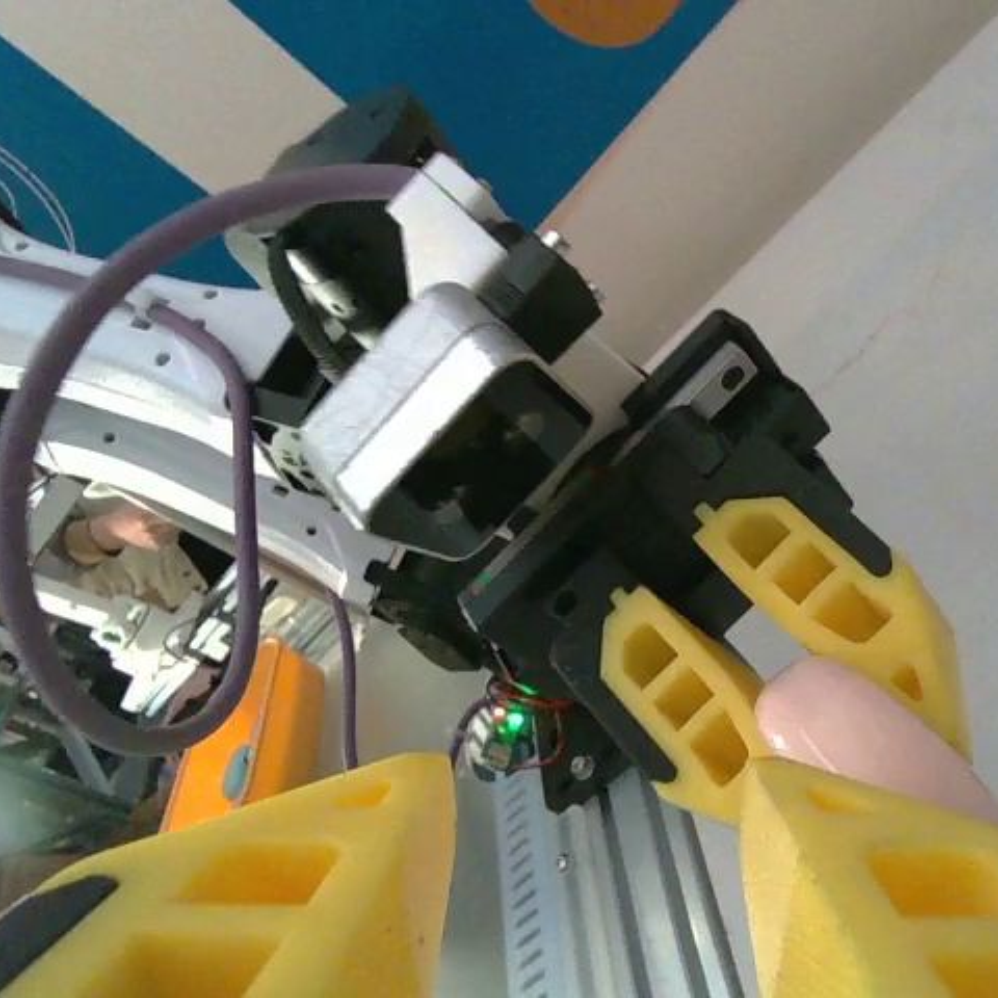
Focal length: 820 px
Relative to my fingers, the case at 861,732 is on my right.
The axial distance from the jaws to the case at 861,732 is 35 millimetres.
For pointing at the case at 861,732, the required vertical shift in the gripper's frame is down.
